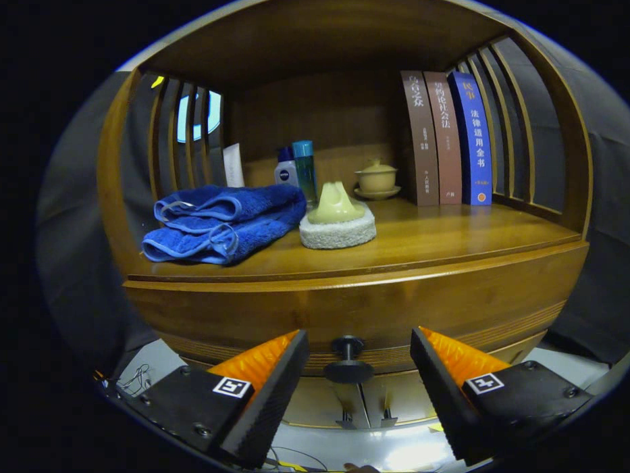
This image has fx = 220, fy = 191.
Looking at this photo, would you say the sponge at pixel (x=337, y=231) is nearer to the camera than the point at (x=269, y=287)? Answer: No.
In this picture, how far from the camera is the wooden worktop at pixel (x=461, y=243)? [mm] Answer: Maybe 150 mm.
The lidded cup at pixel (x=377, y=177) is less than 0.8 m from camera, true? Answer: Yes.
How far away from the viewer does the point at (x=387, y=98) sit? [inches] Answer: The point at (x=387, y=98) sits about 14.9 in away.
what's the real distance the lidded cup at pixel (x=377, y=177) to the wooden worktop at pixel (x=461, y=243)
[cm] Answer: That's roughly 24.1 cm.
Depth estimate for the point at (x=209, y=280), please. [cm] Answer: 16.8 cm, roughly.
